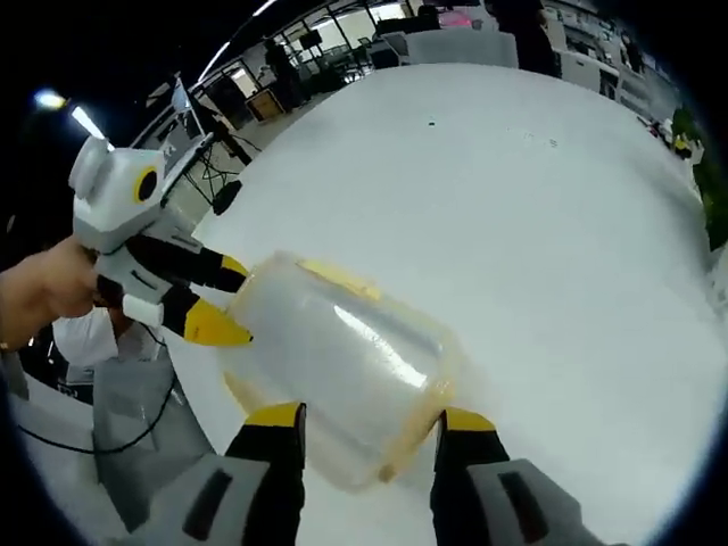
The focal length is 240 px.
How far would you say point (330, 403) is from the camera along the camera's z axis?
175mm

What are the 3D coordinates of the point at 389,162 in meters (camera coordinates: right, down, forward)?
(0.035, -0.188, 0.315)

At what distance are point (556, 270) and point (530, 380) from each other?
0.337 ft

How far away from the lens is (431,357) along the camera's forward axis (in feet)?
0.59

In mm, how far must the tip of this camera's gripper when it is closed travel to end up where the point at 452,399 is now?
71

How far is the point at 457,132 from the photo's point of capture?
0.30m

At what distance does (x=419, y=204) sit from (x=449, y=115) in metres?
0.25

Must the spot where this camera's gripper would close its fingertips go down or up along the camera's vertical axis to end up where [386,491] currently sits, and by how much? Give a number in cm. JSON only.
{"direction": "down", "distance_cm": 10.9}

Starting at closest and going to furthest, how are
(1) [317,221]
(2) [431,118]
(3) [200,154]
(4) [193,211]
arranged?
(1) [317,221] → (2) [431,118] → (3) [200,154] → (4) [193,211]

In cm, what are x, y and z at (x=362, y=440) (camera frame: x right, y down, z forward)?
(-0.3, 12.2, 16.8)

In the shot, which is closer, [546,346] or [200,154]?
[546,346]

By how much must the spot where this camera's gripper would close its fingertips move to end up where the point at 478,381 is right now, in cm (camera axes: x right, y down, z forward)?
(7.6, 1.5, 3.3)

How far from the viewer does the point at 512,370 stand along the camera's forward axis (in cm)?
15.4

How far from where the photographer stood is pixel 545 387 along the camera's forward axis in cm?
13.6

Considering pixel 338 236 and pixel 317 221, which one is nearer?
pixel 338 236

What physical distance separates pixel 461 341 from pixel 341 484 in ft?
0.53

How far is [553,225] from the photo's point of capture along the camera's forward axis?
0.18 metres

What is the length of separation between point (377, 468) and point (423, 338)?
0.12 meters

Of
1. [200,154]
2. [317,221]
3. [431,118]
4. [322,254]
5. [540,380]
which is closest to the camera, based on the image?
[540,380]

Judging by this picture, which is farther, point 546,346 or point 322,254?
point 322,254

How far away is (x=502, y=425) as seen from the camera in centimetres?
13.8

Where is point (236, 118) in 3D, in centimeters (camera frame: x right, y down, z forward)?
(-278.0, -368.6, 359.7)

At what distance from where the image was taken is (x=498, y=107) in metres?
0.30

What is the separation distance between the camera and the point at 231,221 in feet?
1.41

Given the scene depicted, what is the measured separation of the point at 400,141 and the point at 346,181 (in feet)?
0.39

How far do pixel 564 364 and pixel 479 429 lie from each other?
5.17 inches

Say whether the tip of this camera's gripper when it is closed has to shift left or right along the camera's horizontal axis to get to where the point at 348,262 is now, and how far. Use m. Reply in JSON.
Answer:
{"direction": "left", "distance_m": 0.030}
